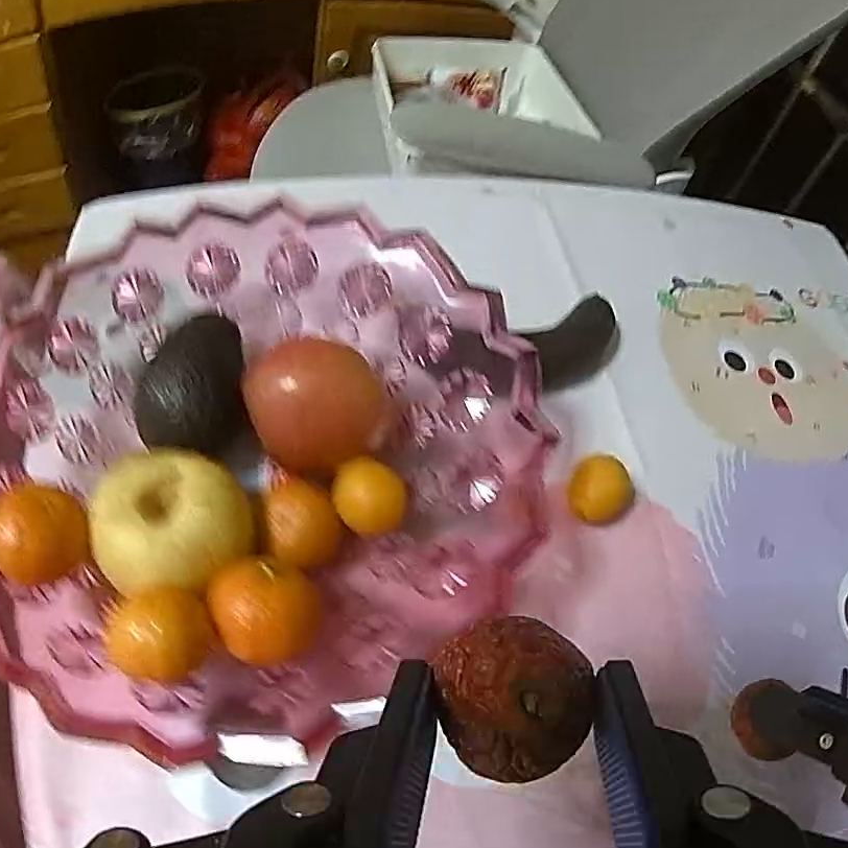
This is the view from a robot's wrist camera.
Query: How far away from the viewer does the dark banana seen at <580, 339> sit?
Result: 36.4 centimetres.
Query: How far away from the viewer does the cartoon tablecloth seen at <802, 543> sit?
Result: 37.2 centimetres.
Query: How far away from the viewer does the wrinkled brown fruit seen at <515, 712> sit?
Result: 10.6 centimetres.
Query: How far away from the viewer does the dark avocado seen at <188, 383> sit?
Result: 25.9 centimetres.
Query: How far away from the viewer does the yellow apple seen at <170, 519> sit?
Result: 22.7 centimetres.
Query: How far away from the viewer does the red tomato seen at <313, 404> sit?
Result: 26.2 centimetres.
